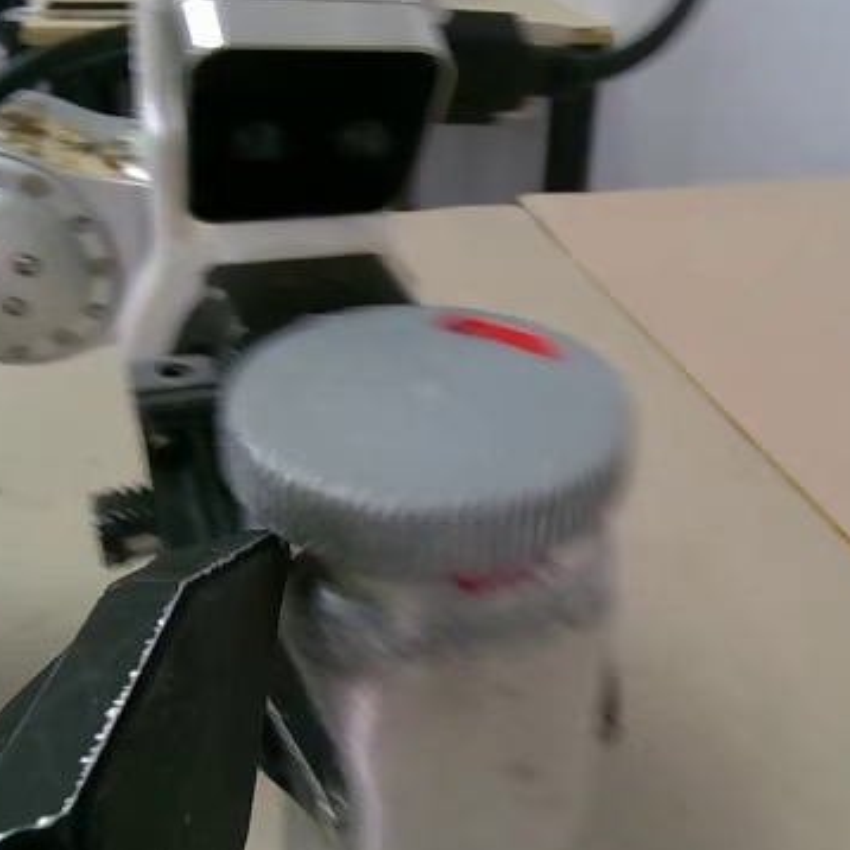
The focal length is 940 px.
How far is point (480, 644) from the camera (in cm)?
10.4
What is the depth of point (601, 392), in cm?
11.7
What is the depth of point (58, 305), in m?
0.230
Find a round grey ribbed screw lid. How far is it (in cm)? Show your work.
Pixel: (404, 440)
Endpoints: (221, 441), (628, 441)
Apparent span = 628 - 221 = 407 px
Real span ≈ 4.7 cm
Depth = focal length · real span / apparent span = 940 · 4.7 / 407 = 10.9 cm
